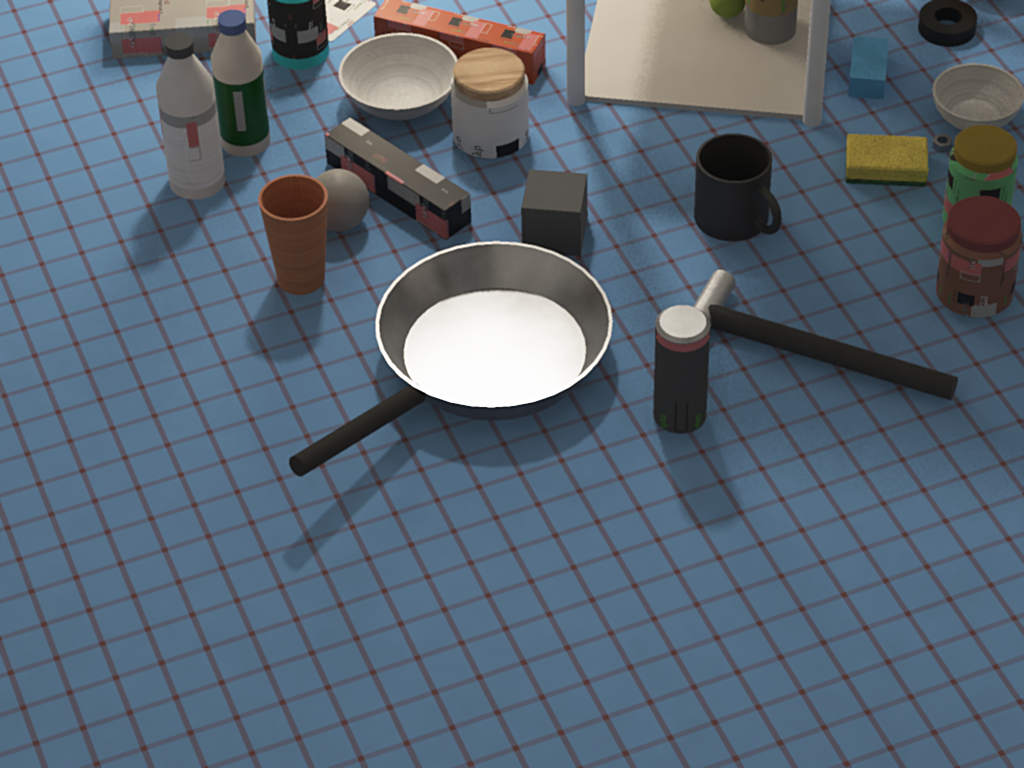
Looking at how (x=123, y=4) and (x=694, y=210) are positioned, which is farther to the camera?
(x=123, y=4)

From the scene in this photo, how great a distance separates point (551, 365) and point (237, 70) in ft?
1.60

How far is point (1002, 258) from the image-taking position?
2.77m

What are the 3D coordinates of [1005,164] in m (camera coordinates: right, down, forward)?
(0.511, -0.227, 2.843)

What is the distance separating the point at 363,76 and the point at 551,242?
0.35 metres

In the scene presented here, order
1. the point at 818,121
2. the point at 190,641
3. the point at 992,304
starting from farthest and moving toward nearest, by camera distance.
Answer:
1. the point at 818,121
2. the point at 992,304
3. the point at 190,641

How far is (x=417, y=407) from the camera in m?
2.76

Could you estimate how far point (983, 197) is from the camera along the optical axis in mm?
2808

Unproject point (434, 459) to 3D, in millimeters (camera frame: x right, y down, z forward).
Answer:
(-77, 75, 2711)

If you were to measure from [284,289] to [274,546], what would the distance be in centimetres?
35.6

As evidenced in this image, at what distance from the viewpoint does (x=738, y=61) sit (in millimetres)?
3128

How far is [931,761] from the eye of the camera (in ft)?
8.01

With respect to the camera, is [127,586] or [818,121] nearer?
[127,586]

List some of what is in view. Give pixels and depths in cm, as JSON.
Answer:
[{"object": "pan", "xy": [481, 338], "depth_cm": 282.4}, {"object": "jar", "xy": [979, 257], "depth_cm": 277.2}]

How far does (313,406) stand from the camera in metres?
2.77

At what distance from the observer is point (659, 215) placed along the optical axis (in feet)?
9.70

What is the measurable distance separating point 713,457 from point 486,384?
0.808 feet

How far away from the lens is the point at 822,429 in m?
2.73
